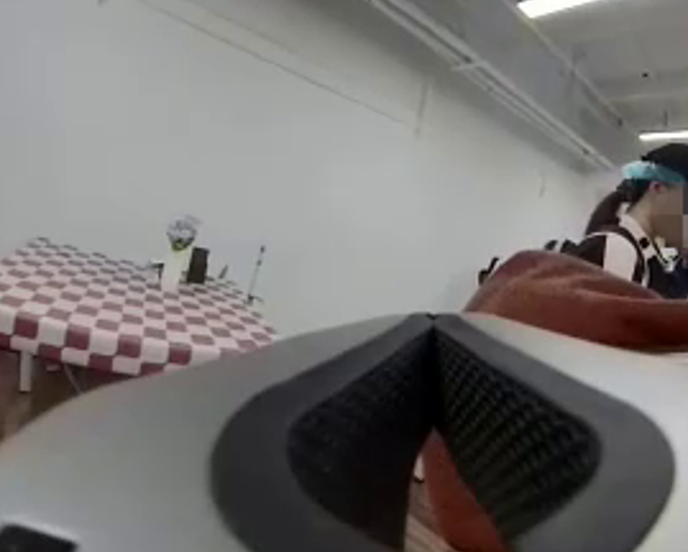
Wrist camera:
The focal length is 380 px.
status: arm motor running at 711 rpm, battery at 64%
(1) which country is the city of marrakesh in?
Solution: it's in morocco
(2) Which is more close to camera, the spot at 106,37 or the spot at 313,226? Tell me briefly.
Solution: The closer one is the spot at 106,37.
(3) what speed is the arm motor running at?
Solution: the arm motor is running at 711 rpm.
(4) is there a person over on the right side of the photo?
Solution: yes, there is
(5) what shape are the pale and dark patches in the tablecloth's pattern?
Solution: they're roughly square, like a checkerboard.
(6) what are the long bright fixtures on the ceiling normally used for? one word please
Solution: lighting
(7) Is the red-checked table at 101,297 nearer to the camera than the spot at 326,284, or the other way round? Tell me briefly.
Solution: That's the red-checked table at 101,297.
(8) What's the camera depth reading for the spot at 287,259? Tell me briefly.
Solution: Looks like 2.72 m.
